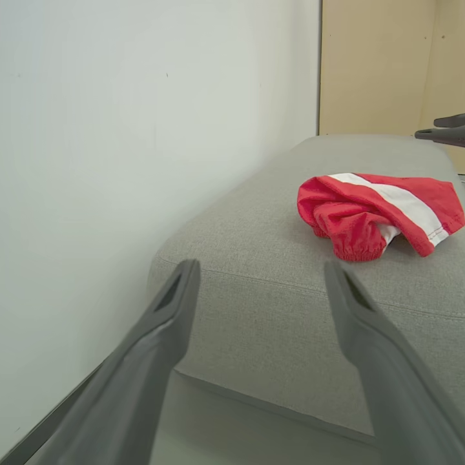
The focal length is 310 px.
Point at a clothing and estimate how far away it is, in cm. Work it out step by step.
Position in the image: (359, 208)
Opposite edges: (301, 217), (464, 217)
Size in pixels = 464 - 301 = 163 px
Physical size ≈ 24.5 cm
Depth = focal length * physical size / size in pixels = 310 * 24.5 / 163 = 46.6 cm
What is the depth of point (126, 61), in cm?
64.7
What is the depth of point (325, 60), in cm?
167.4
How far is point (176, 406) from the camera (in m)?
0.675
